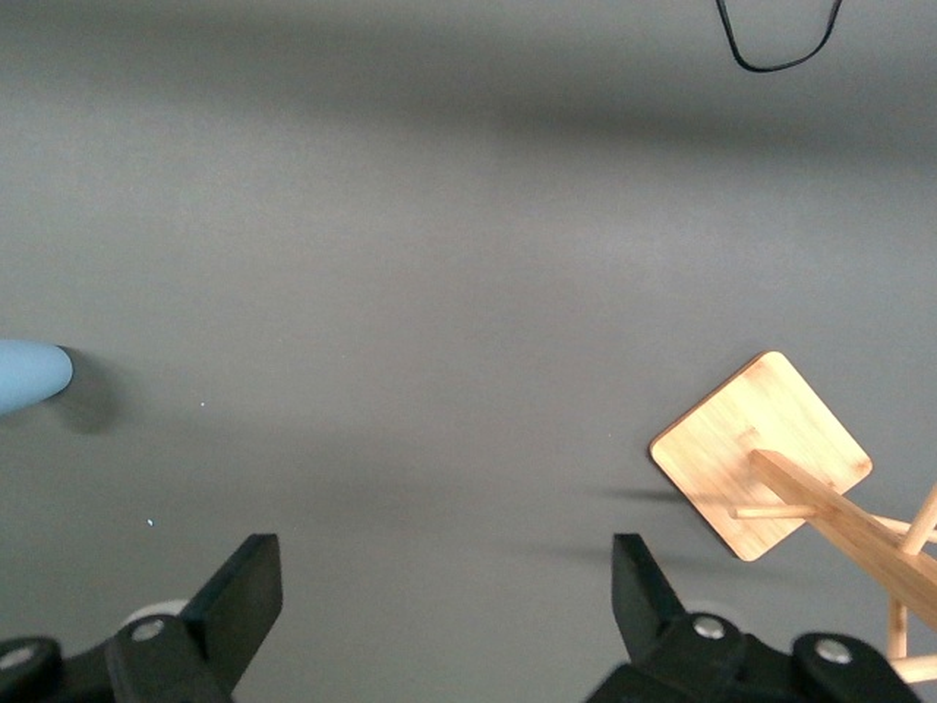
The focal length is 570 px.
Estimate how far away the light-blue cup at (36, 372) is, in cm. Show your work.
Actual size ≈ 6.0 cm
Edge pixels: (36, 343), (36, 402)
Size in pixels = 402 − 343 = 59 px
Distance = focal length × actual size ÷ size in pixels = 570 × 6.0 ÷ 59 = 58.0 cm
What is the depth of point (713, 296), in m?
0.55
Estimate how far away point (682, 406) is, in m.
0.57
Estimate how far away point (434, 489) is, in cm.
59.4
